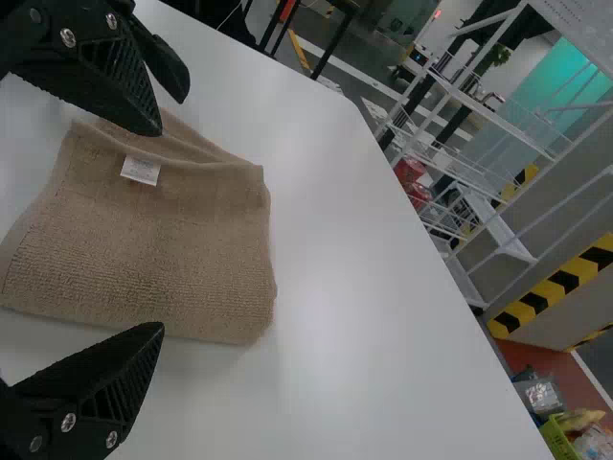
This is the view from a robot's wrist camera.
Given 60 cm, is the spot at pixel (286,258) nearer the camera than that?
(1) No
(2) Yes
(2) Yes
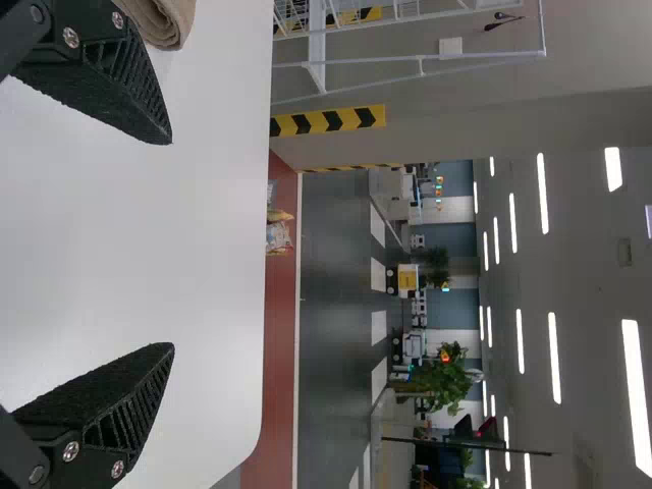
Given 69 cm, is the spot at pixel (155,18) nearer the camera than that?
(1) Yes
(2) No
(1) Yes
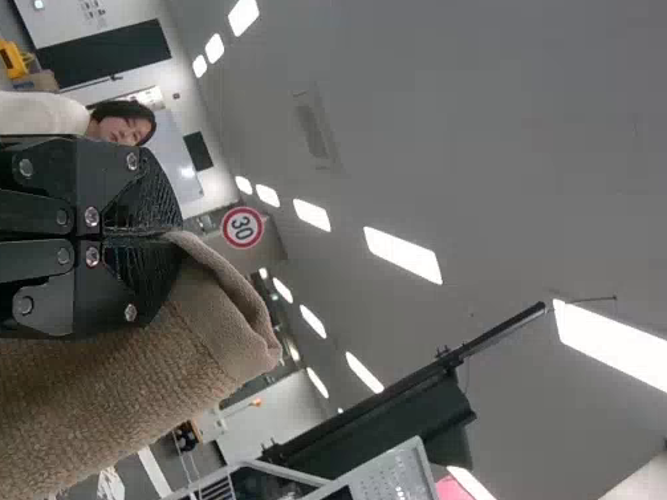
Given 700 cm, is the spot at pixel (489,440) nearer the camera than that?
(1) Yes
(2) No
(1) Yes
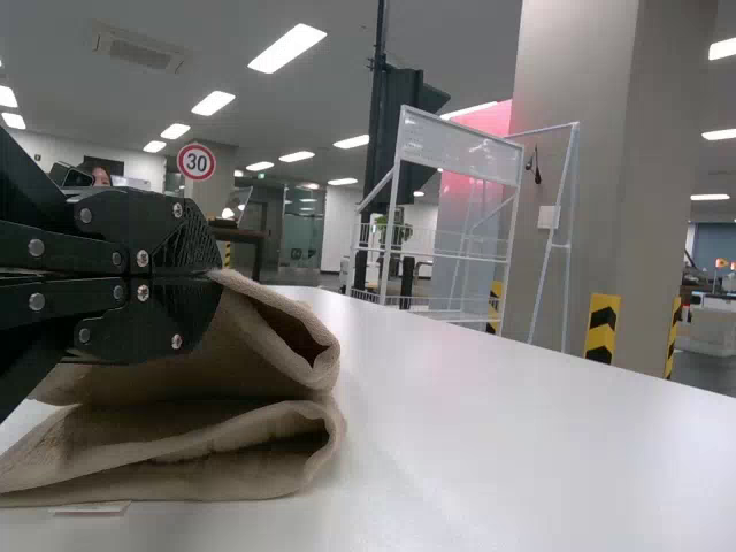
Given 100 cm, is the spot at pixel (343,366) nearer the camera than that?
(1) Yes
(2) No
(1) Yes
